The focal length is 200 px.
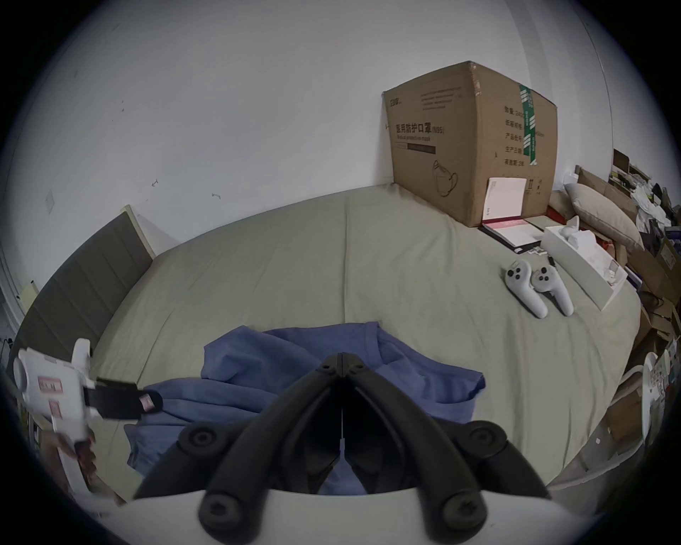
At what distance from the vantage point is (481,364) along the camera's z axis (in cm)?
22.6

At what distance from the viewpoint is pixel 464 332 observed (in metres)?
0.273

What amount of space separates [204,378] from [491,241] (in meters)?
0.733

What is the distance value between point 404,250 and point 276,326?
337 mm

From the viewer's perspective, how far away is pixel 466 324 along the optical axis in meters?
0.283

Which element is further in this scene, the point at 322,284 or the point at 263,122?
the point at 263,122

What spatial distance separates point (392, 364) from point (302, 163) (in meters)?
0.939

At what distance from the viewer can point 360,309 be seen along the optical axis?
1.152ft

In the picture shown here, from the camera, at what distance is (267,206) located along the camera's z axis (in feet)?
3.148

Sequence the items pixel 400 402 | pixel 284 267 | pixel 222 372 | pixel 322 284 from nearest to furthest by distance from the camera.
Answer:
pixel 400 402 < pixel 222 372 < pixel 322 284 < pixel 284 267

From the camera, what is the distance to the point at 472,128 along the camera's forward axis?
367 mm

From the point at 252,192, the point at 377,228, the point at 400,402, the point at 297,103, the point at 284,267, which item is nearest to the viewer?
the point at 400,402

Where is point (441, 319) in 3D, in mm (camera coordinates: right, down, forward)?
(167, 78, 302)

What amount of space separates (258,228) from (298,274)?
42.9 cm

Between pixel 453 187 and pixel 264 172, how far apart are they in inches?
32.54

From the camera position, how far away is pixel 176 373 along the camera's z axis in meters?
0.281

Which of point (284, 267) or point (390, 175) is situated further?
point (390, 175)

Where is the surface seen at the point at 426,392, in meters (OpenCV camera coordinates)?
(0.110, 0.154, 0.215)

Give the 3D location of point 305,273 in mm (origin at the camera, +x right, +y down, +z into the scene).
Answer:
(-81, 1, 466)

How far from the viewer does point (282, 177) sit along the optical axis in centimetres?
89.4

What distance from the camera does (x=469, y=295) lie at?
0.328 meters

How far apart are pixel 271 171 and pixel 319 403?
3.341 feet
